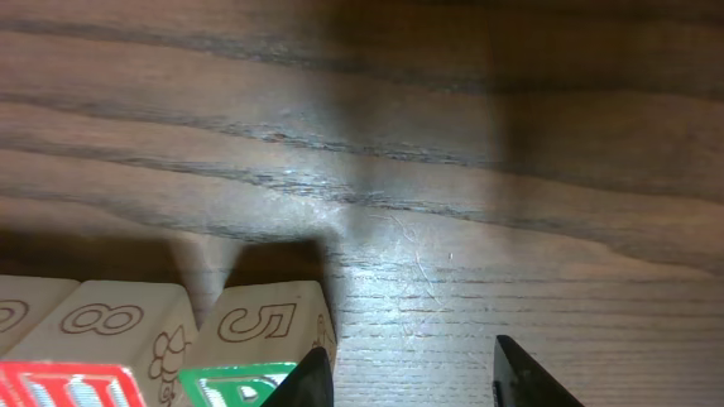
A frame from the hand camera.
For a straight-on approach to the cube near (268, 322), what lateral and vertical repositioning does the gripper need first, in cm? 3.4 cm left and 0.4 cm up
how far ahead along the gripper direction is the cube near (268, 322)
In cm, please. 1.4 cm
